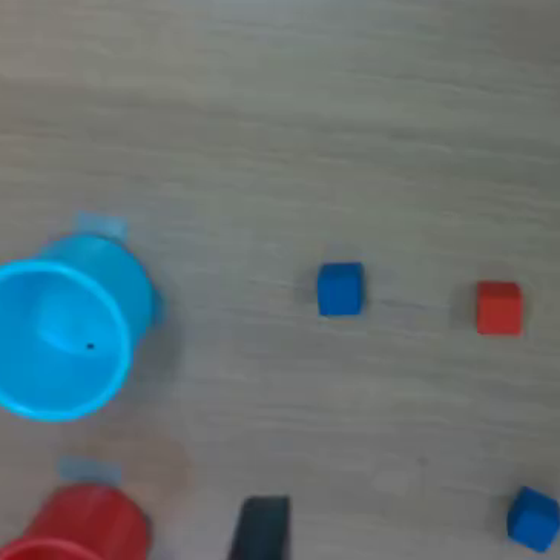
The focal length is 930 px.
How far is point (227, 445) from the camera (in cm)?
63.1
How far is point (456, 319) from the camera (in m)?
0.594
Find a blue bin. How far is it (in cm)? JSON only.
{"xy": [51, 326], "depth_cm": 60.8}
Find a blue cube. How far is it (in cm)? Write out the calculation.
Location: (536, 513)
Edge pixels: (511, 508), (557, 531)
Span in pixels = √((557 - 511)² + (531 - 508)²) = 51 px
Physical span ≈ 3.2 cm
Depth = focal length · physical span / span in pixels = 930 · 3.2 / 51 = 58.4 cm
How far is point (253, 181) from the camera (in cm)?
57.8
